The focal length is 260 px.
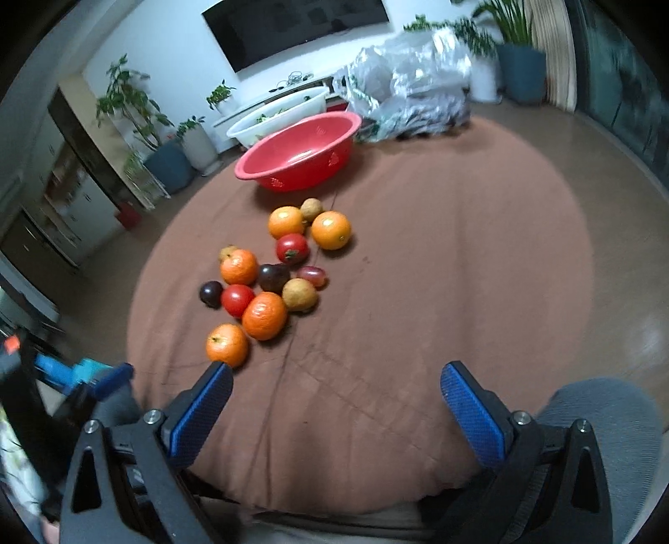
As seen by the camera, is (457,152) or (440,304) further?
(457,152)

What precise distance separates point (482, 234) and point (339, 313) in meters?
0.142

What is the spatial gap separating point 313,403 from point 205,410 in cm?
9.4

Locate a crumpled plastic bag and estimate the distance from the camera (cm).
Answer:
(412, 84), 23.4 cm

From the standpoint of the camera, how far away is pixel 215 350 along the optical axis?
18.4 centimetres

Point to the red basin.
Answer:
[299, 157]

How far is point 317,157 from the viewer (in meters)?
0.265

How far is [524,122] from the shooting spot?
1087mm

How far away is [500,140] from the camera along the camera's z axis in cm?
27.0

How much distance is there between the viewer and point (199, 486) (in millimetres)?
142

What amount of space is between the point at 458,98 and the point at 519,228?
274 mm

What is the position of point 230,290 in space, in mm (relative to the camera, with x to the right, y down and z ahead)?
(-94, 0, 216)

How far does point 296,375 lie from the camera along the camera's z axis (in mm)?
179

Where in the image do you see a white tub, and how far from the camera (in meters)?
[278,117], 0.356 meters

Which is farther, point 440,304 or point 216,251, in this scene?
point 216,251

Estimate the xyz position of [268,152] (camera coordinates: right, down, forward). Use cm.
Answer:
(-11.3, -22.9, 37.3)

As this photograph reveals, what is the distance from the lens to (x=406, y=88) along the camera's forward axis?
239 mm

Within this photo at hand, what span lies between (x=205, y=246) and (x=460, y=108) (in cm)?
43.5

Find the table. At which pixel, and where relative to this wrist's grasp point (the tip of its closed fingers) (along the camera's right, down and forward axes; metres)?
(460, 260), offset (0.099, -0.061, 0.059)

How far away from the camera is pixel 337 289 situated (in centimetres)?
21.2

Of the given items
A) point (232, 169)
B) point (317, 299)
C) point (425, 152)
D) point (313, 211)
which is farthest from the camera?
point (232, 169)
